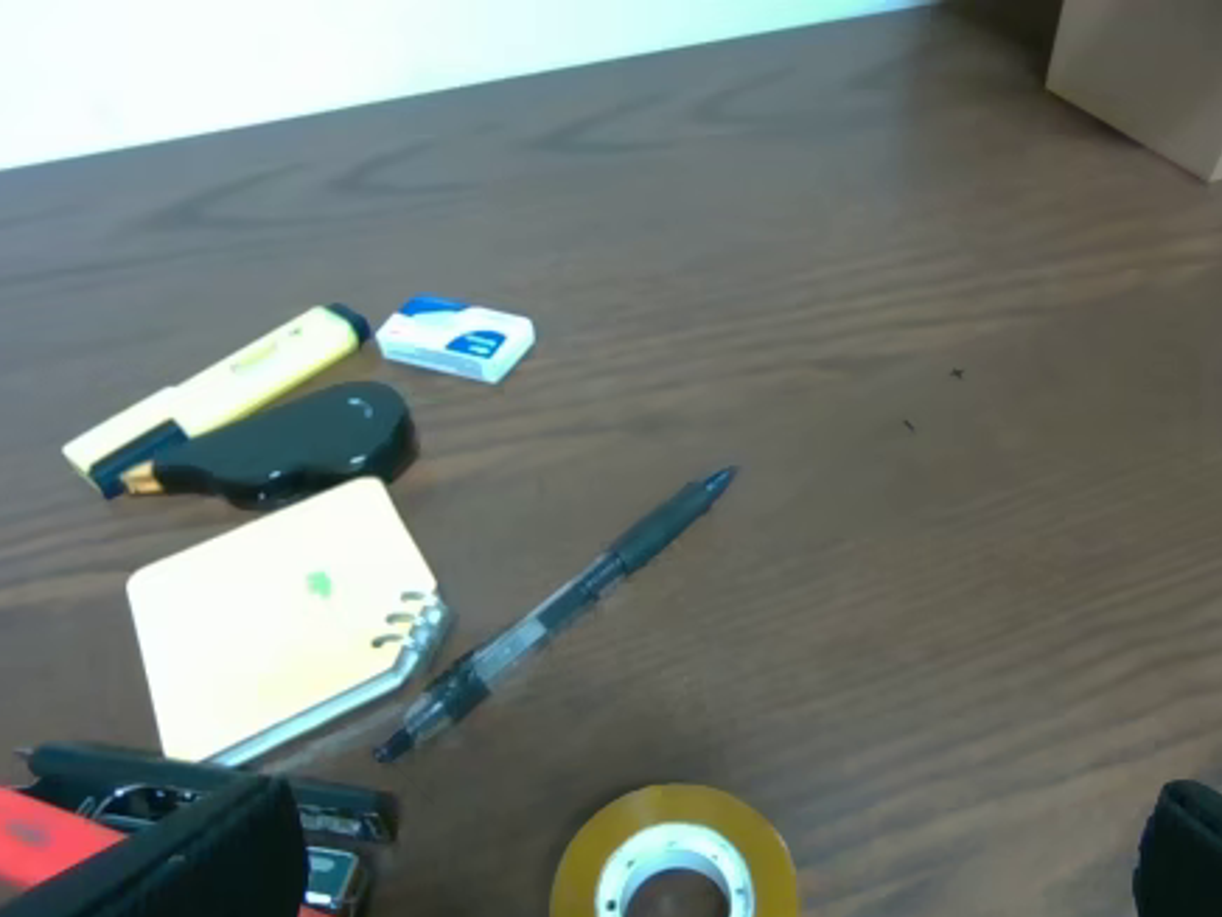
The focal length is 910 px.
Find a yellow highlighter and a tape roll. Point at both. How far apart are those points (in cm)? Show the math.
Yellow highlighter: at (197, 405), depth ≈ 33.1 cm
Tape roll: at (665, 828), depth ≈ 21.4 cm
Difference across the image ≈ 21.0 cm
Depth difference = 33.1 - 21.4 = 11.7 cm
Total distance = √(difference across the image² + depth difference²) = √(21.0² + 11.7²) = 24.0 cm
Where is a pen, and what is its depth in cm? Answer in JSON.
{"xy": [472, 677], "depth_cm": 25.7}
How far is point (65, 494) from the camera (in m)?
0.319
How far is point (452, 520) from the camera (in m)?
0.307
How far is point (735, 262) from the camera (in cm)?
41.5
